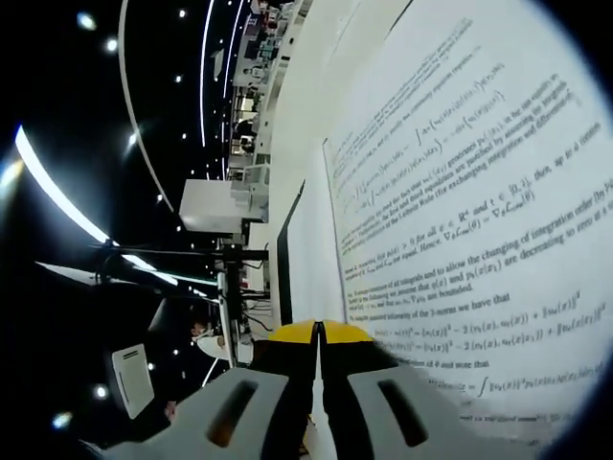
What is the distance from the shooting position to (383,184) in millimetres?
85

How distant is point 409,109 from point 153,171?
3920 millimetres

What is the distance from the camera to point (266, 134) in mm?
2327

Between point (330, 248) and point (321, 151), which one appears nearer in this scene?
point (330, 248)

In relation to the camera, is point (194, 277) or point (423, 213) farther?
point (194, 277)

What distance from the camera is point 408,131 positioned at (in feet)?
0.227

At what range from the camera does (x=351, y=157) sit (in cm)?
11.4

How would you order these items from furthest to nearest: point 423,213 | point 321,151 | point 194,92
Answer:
point 194,92 → point 321,151 → point 423,213

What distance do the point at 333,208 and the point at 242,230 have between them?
4.841 meters

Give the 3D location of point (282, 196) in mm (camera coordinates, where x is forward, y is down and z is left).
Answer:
(405, -77, 66)

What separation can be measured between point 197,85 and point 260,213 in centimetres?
373.9

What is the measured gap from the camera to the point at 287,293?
0.313 metres

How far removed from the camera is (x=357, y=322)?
0.099 meters

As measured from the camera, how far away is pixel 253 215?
13.599 ft

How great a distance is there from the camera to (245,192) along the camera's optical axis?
3.589 meters

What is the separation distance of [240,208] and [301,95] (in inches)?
162.02

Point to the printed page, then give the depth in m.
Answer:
[461, 191], 0.048 m

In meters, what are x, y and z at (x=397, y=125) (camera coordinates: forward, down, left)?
(0.075, -0.048, -0.037)
